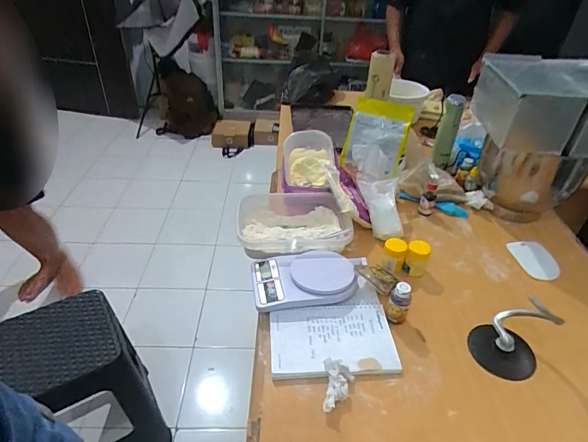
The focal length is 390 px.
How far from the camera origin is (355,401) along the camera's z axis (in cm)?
59.3

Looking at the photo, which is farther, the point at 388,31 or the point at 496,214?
the point at 388,31

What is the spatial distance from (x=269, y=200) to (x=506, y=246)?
0.557m

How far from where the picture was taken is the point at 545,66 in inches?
35.87

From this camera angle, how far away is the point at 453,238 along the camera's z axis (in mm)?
930

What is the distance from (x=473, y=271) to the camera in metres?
0.833

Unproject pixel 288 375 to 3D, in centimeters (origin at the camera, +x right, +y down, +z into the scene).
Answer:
(-0.9, 24.3, 61.4)

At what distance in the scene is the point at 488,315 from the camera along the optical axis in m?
0.727

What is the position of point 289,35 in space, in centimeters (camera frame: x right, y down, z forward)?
(-3.3, -125.7, 264.9)

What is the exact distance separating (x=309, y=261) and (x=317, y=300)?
0.103 meters

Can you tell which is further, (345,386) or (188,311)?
(188,311)

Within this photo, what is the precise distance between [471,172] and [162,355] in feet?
4.035

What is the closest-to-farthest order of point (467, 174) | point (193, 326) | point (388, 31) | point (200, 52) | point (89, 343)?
1. point (89, 343)
2. point (467, 174)
3. point (193, 326)
4. point (388, 31)
5. point (200, 52)

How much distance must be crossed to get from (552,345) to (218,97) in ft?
8.192

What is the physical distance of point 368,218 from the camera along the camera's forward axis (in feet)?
2.955

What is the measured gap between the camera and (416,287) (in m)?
0.793

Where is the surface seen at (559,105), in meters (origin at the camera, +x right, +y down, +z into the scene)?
(0.510, -0.223, 0.749)

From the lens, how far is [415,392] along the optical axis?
0.610 m

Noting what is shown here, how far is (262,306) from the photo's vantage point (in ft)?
2.293

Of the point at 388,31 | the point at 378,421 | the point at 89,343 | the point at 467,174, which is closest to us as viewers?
the point at 378,421

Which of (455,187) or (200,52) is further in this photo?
(200,52)

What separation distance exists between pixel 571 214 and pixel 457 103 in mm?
827

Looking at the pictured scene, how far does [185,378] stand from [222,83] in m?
1.904
